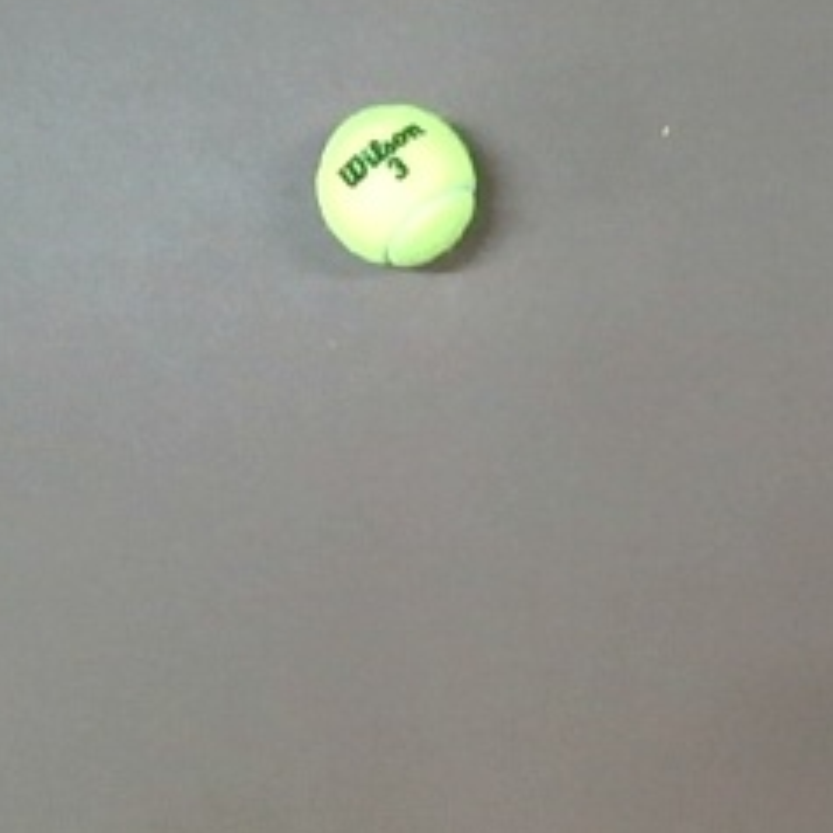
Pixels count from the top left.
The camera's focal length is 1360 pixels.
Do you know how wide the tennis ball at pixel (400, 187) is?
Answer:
6.7 centimeters
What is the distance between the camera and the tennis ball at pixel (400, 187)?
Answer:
57.3 centimeters
